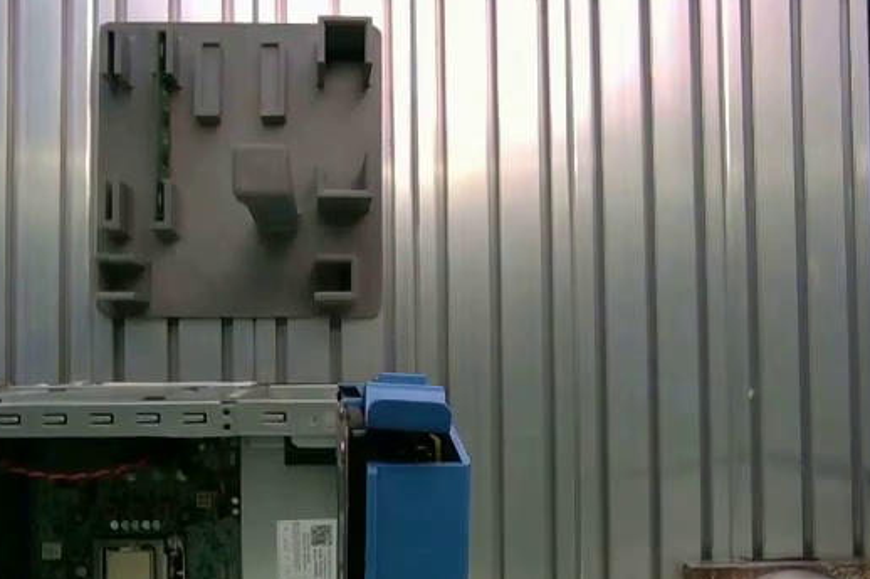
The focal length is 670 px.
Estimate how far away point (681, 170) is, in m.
0.505
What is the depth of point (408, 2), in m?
0.500
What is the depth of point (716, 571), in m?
0.484
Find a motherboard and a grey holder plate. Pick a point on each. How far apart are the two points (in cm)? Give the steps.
Motherboard: pixel (76, 566), depth: about 46.2 cm
Grey holder plate: pixel (267, 227), depth: about 47.5 cm
Offset across the image: about 27.4 cm
Depth offset = 47.5 - 46.2 = 1.3 cm
Total distance = sqrt(offset across the image^2 + depth offset^2) = sqrt(27.4^2 + 1.3^2) = 27.4 cm
